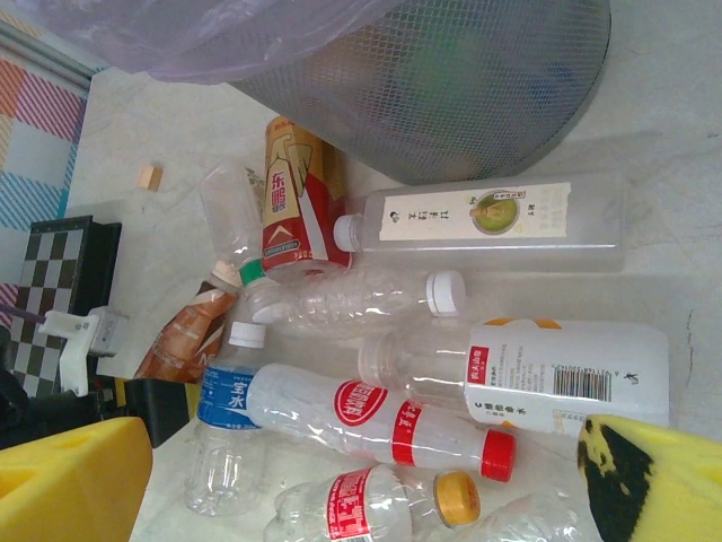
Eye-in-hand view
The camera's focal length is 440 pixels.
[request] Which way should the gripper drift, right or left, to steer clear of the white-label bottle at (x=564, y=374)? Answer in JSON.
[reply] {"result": "left"}
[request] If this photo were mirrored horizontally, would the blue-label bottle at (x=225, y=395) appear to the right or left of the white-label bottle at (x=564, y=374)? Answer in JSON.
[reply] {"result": "right"}
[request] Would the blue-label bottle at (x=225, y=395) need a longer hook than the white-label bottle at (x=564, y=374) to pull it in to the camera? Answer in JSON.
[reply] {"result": "yes"}
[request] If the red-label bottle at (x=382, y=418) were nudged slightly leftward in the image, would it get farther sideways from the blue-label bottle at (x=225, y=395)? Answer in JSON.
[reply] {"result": "no"}
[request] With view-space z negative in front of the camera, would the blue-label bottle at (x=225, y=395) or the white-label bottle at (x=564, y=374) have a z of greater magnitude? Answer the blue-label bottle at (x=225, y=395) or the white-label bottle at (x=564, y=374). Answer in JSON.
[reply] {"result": "the blue-label bottle"}
